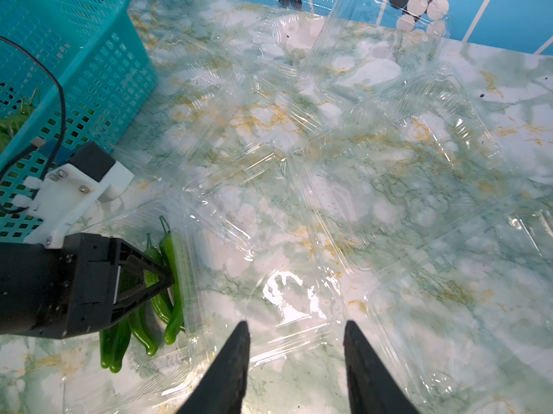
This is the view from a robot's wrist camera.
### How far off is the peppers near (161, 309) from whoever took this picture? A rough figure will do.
10 in

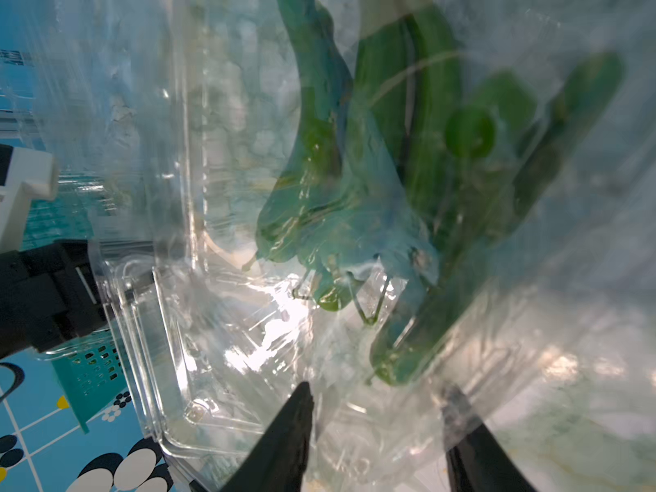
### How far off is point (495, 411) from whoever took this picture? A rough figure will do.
5 in

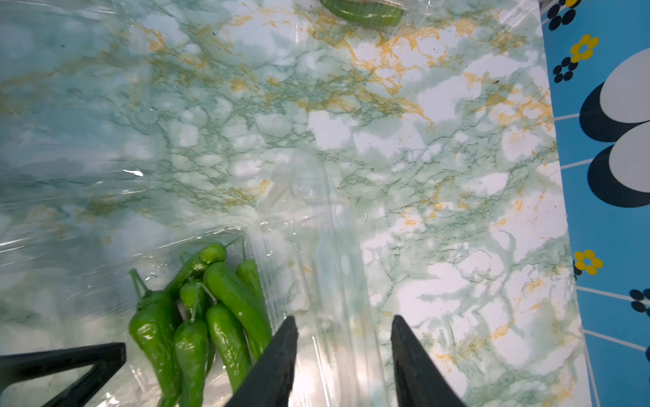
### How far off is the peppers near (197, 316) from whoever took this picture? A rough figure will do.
7 in

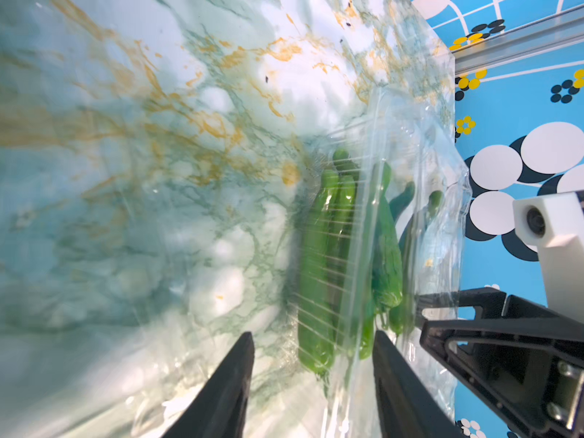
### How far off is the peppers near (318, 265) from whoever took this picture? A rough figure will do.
6 in

